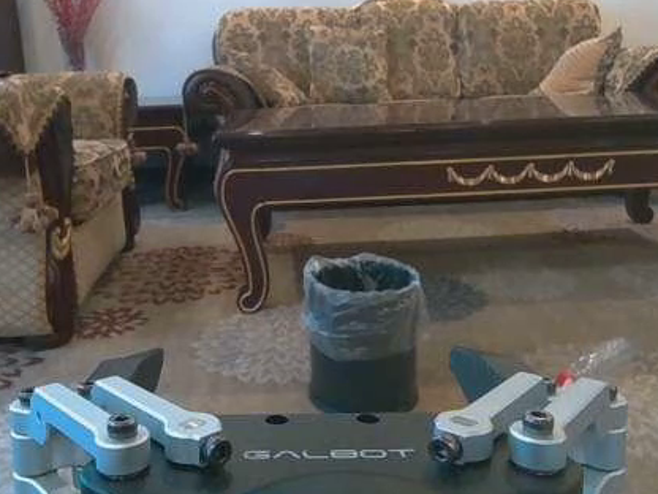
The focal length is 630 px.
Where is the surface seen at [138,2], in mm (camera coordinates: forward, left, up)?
(3391, 1081, 1387)

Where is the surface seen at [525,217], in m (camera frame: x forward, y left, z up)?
(2.711, -0.828, 0.126)

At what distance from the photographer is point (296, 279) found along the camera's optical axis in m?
2.022

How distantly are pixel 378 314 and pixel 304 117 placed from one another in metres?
0.973

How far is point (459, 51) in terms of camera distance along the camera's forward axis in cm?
337.4

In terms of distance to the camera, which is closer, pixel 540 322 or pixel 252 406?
pixel 252 406

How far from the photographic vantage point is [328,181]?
1.681 m

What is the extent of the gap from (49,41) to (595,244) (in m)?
3.002

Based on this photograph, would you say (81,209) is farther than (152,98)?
No

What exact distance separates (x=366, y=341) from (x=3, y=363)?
0.918 meters

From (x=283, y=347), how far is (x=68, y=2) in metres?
2.622

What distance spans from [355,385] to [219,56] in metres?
2.480

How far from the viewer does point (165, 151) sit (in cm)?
285.7

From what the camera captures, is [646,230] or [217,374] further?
[646,230]

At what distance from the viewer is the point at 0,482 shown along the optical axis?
104.6 cm

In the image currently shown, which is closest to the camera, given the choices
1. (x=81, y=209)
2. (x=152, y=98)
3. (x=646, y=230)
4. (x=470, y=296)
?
(x=81, y=209)

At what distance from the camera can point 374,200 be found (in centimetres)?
169.5

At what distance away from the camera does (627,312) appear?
1.726 m

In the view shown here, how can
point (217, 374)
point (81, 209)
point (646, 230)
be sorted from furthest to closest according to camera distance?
point (646, 230)
point (81, 209)
point (217, 374)

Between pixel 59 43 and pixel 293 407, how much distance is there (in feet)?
9.770

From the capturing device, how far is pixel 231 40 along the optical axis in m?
3.224

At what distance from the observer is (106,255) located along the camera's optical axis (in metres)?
1.997

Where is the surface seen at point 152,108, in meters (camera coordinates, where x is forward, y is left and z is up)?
(2.795, 0.815, 0.639)
